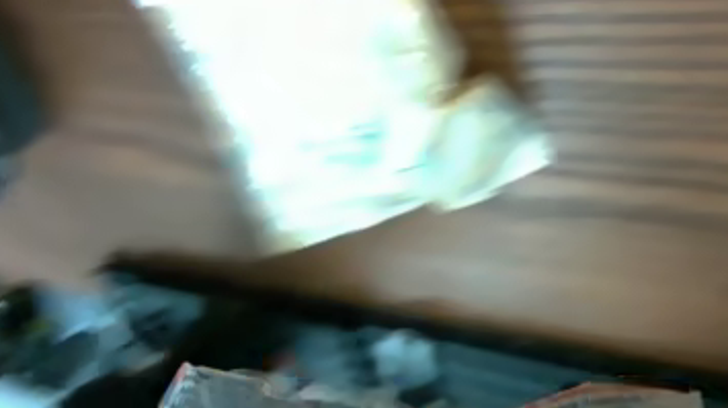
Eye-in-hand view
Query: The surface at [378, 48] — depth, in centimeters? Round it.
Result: Maybe 25 cm.
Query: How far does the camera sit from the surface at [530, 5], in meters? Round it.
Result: It's roughly 0.25 m from the lens.
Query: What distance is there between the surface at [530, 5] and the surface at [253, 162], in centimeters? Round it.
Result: Roughly 15 cm.
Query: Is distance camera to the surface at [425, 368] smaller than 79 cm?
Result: Yes.
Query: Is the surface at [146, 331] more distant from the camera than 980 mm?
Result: No.
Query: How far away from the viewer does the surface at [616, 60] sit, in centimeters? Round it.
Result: Around 24 cm.
